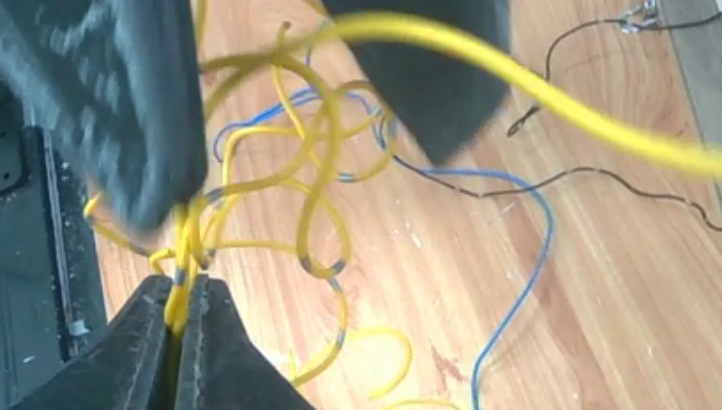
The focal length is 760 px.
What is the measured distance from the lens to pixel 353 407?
16.80 inches

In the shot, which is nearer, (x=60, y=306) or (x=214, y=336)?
(x=214, y=336)

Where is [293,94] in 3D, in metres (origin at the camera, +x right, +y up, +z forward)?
(-0.046, 0.074, 0.510)

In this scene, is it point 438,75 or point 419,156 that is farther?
point 419,156

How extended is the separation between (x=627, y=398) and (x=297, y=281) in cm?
18.3

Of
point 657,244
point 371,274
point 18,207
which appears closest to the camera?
point 657,244

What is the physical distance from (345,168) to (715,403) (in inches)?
8.90

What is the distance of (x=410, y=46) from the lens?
4.54 inches

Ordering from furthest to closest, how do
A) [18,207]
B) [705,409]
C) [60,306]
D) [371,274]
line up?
[18,207] > [60,306] > [371,274] > [705,409]

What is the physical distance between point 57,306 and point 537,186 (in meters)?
0.325

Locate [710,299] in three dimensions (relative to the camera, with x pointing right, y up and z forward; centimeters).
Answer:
(16.2, -4.5, 40.0)

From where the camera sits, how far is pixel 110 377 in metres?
0.089

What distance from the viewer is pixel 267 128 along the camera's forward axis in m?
0.500

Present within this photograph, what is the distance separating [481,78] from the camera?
0.361 feet

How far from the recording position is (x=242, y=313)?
1.527 feet

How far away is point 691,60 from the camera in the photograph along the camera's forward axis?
0.419 meters

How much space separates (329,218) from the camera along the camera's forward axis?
0.471m

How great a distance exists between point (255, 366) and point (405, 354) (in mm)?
342

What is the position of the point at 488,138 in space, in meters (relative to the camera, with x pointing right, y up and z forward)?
(0.070, 0.038, 0.460)

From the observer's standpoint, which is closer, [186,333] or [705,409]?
[186,333]

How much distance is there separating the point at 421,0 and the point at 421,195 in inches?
13.73

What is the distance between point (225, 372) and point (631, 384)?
1.120 feet

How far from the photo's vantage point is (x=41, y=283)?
515 millimetres
